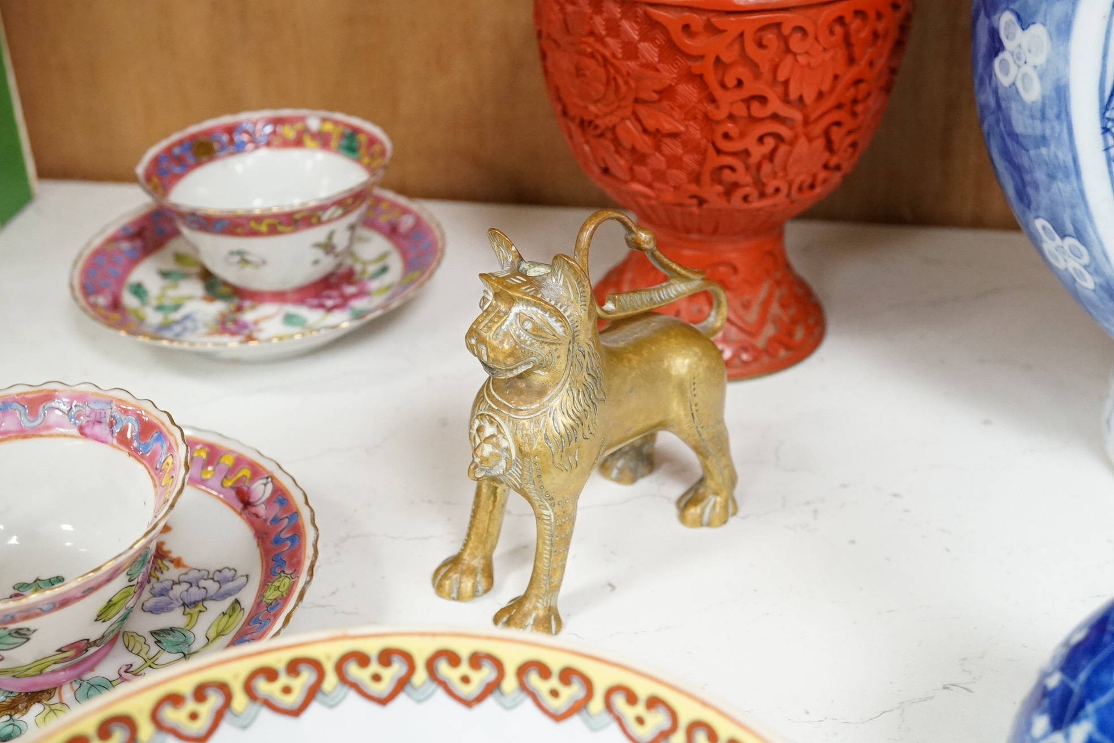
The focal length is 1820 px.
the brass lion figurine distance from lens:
49.9 centimetres.
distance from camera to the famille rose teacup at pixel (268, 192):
66.6 centimetres.
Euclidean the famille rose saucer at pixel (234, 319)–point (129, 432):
14.2 centimetres.
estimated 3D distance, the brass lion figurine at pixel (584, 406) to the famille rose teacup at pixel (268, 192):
21.5 centimetres.
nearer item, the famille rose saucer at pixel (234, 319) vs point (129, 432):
Point (129, 432).
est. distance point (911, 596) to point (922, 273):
17.7 centimetres.
